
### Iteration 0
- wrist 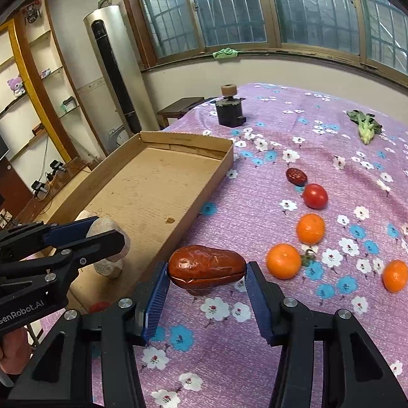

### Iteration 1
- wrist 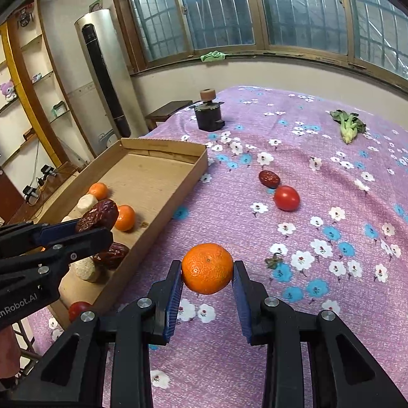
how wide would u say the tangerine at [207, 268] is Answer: Width-wise, the tangerine at [207, 268] comes in at 30 mm.
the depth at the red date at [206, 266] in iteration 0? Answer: Looking through the camera, the red date at [206, 266] in iteration 0 is about 108 mm away.
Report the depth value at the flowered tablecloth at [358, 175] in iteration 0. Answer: The range from the camera to the flowered tablecloth at [358, 175] in iteration 0 is 212 mm.
